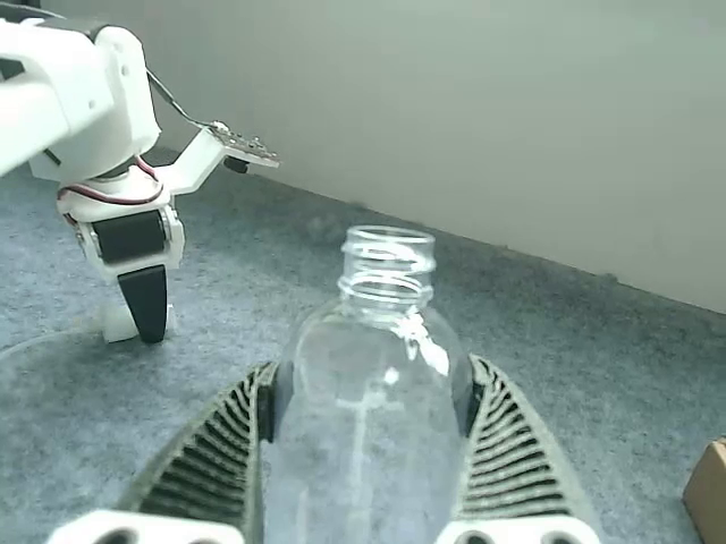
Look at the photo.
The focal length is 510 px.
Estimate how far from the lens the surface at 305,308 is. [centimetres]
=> Its depth is about 36.9 cm.
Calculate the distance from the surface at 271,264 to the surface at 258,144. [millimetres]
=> Somewhere around 134 mm.
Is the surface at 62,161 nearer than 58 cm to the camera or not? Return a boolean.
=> True
